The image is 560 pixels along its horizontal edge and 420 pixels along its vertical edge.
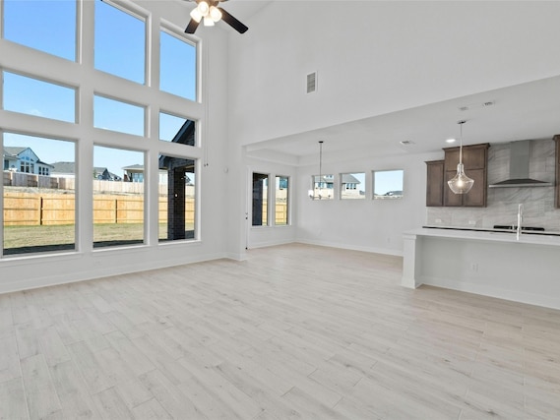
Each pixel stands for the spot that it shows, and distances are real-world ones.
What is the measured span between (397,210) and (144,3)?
309 inches

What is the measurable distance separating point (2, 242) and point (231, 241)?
4.14 meters

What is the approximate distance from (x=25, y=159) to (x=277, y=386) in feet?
16.6

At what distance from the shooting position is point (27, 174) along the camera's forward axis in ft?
13.4

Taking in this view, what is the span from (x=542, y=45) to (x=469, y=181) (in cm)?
189

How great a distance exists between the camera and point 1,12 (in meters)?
3.69

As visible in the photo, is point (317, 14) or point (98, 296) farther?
point (317, 14)

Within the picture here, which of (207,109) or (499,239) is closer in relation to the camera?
(499,239)

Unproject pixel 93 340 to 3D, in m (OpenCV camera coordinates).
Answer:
(-1.82, 1.28, 2.49)

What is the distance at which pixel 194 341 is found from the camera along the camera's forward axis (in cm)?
254

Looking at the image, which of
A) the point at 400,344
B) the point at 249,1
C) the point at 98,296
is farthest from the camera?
the point at 249,1

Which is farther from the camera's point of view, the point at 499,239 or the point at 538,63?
the point at 499,239

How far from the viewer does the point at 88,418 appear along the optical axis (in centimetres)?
157

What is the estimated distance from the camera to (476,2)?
3.32 metres

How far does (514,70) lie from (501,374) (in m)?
3.19

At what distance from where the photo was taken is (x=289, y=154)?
9488mm

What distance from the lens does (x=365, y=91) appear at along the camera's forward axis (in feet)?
14.0

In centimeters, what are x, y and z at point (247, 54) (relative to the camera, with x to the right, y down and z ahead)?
(-79, -370, 623)

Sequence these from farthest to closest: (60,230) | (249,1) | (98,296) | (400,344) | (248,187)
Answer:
(248,187)
(249,1)
(60,230)
(98,296)
(400,344)

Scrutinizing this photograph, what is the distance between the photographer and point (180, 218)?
20.1 ft

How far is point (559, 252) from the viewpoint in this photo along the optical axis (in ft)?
12.4

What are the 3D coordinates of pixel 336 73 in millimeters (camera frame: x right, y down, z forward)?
(963, -2376, 4631)

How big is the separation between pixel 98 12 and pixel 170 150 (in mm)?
2720
